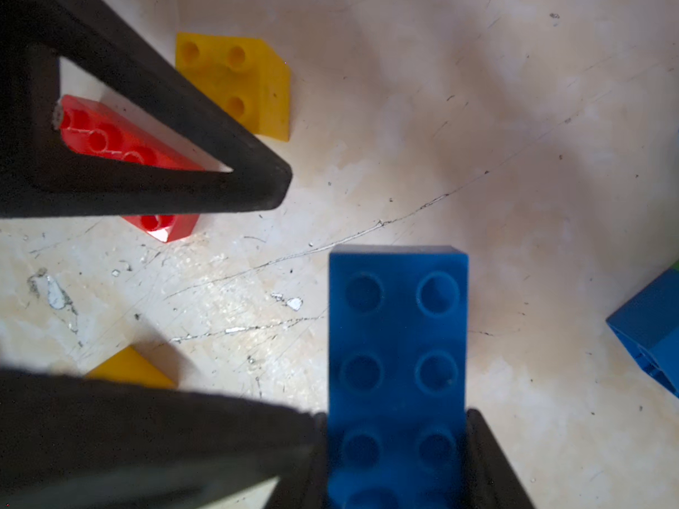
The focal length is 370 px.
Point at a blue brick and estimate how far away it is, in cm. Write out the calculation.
Location: (396, 289)
Opposite edges: (329, 396), (463, 397)
Apparent size = √((463 − 329)² + (397 − 396)²) = 134 px
Physical size ≈ 3.0 cm
Distance from the camera = focal length × physical size / apparent size = 370 × 3.0 / 134 = 8.3 cm
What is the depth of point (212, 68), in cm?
13.0
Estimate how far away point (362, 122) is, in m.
0.169
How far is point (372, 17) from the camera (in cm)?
16.3
